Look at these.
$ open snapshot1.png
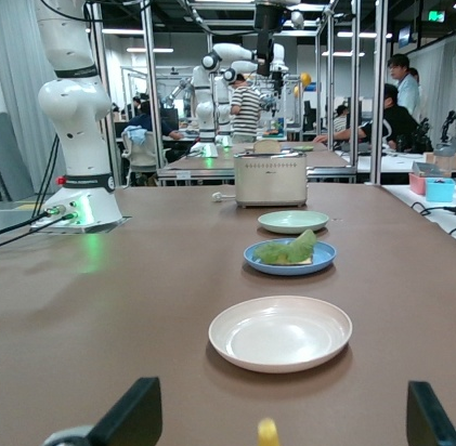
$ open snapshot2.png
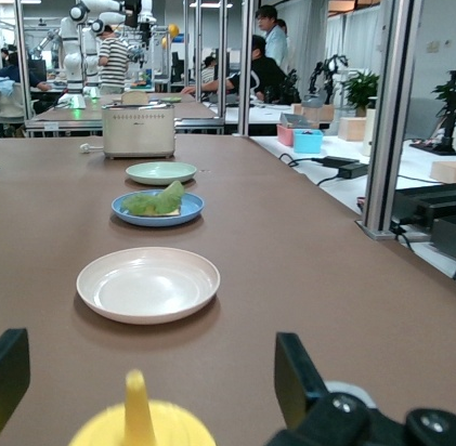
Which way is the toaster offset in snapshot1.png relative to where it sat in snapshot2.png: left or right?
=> Right
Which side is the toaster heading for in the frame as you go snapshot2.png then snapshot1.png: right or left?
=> Right
